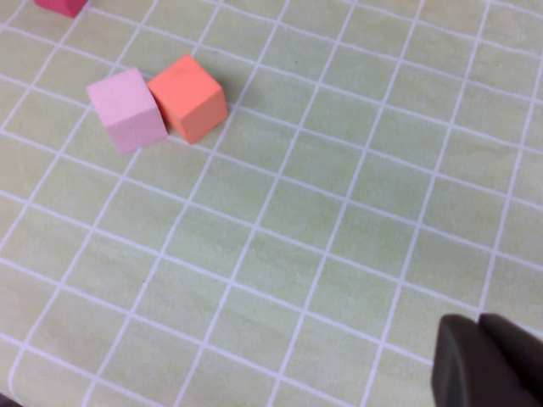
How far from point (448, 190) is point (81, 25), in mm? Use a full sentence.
The segment joining point (81, 25) and point (448, 190) has a length of 292 mm.
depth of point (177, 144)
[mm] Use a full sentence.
In this image, the depth of point (177, 144) is roughly 351 mm.
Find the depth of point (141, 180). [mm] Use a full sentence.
The distance between the lens and point (141, 180) is 341 mm.
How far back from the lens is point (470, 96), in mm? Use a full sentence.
The camera sees point (470, 96) at a depth of 365 mm.
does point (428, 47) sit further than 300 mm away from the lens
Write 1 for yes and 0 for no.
1
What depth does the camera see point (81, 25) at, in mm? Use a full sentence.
Seen from the camera, point (81, 25) lies at a depth of 390 mm.
